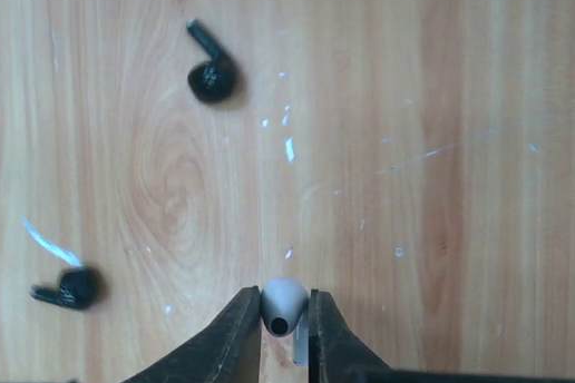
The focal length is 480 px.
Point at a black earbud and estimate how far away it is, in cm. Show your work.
Position in the image: (74, 295)
Edges: (65, 269), (65, 307)
Apparent span = 307 − 269 = 38 px
Actual span ≈ 1.5 cm
Distance from the camera = focal length × actual span ÷ apparent span = 480 × 1.5 ÷ 38 = 18.9 cm
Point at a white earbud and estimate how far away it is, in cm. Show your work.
Position in the image: (283, 300)
Edges: (284, 277), (284, 335)
Apparent span = 335 − 277 = 58 px
Actual span ≈ 1.8 cm
Distance from the camera = focal length × actual span ÷ apparent span = 480 × 1.8 ÷ 58 = 14.9 cm
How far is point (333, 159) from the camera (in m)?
0.172
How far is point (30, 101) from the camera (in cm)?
19.0
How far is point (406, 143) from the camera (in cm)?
16.6
